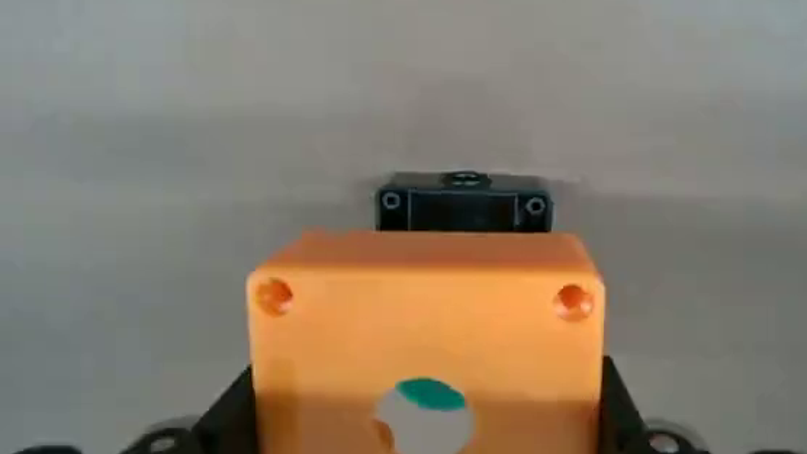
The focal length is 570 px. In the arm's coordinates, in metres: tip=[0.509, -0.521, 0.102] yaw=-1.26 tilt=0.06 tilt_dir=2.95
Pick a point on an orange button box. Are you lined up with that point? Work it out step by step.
Orange button box: at (424, 376)
Going straight down, the gripper lands at: (437, 368)
Error right in the image ≈ 0.001 m
Error up in the image ≈ 0.016 m
Image right, in the arm's axes = (cos(yaw), sin(yaw)) = (cos(-1.26), sin(-1.26)) = (0.306, -0.952)
Image up, in the arm's axes = (-sin(yaw), cos(yaw)) = (0.952, 0.306)
Move = error right × image right + error up × image up = 0.001 × (0.306, -0.952) + 0.016 × (0.952, 0.306) = (0.016, 0.004) m
Goal = tip + move = (0.509, -0.521) + (0.016, 0.004) = (0.525, -0.517) m
Distance to move = √(0.016² + 0.004²) = 0.016 m
Lined up (within 0.02 m)? 0.016 < 0.02, so yes
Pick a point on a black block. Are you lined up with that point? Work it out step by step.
Black block: at (463, 203)
Going straight down, the gripper lands at: (437, 368)
Error right in the image ≈ 0.004 m
Error up in the image ≈ 0.031 m
Image right, in the arm's axes = (cos(yaw), sin(yaw)) = (cos(-1.26), sin(-1.26)) = (0.306, -0.952)
Image up, in the arm's axes = (-sin(yaw), cos(yaw)) = (0.952, 0.306)
Move = error right × image right + error up × image up = 0.004 × (0.306, -0.952) + 0.031 × (0.952, 0.306) = (0.031, 0.006) m
Goal = tip + move = (0.509, -0.521) + (0.031, 0.006) = (0.540, -0.515) m
Distance to move = √(0.031² + 0.006²) = 0.032 m
Lined up (within 0.02 m)? 0.032 ≥ 0.02, so no
